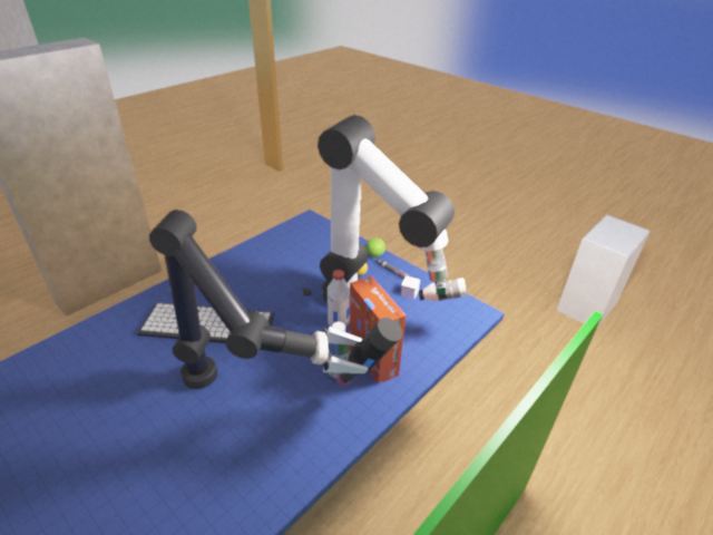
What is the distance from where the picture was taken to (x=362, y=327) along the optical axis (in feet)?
4.087

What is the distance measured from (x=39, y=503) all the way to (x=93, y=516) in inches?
4.79

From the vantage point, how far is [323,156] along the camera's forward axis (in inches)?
47.77

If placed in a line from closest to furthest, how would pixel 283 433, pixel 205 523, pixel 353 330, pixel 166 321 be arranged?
pixel 205 523 → pixel 283 433 → pixel 353 330 → pixel 166 321

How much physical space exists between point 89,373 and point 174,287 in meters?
0.436

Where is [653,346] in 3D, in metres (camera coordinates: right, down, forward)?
(1.450, 0.384, 2.398)

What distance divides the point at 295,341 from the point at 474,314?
0.660m

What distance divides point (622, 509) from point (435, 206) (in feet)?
4.565

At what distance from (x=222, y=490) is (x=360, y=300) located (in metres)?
0.517

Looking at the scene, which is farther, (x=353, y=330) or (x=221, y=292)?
(x=353, y=330)

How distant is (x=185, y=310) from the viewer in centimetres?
109.0

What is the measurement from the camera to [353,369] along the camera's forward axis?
3.501 ft

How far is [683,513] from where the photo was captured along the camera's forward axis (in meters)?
1.747

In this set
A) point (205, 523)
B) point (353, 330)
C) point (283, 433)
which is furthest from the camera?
point (353, 330)

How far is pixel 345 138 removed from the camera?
3.778 feet

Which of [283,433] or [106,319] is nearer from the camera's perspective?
[283,433]

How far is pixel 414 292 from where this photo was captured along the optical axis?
4.950 feet

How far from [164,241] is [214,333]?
46.8 centimetres

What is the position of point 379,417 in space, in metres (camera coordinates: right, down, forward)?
(0.055, 0.360, 1.179)

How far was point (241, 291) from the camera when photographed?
153.6 cm

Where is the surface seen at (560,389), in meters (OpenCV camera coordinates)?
(0.539, 0.322, 1.294)

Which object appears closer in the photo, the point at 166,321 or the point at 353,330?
the point at 353,330

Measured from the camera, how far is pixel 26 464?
1065 millimetres
